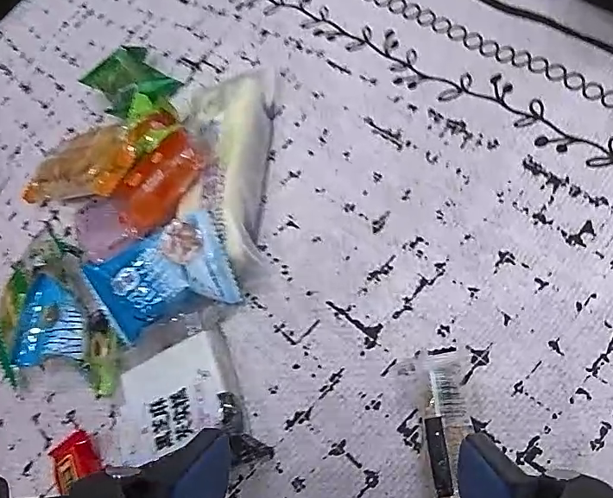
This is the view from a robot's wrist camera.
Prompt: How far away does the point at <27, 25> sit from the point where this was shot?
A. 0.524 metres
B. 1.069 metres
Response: A. 0.524 metres

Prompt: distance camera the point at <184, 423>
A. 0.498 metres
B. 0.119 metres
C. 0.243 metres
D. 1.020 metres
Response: C. 0.243 metres

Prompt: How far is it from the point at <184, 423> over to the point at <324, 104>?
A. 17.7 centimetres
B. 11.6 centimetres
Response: A. 17.7 centimetres

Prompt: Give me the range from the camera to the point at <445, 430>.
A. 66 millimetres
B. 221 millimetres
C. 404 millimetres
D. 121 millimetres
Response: B. 221 millimetres

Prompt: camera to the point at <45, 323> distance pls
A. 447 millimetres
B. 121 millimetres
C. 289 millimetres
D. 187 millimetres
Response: C. 289 millimetres

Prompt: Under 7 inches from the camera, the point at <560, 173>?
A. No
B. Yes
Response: A. No

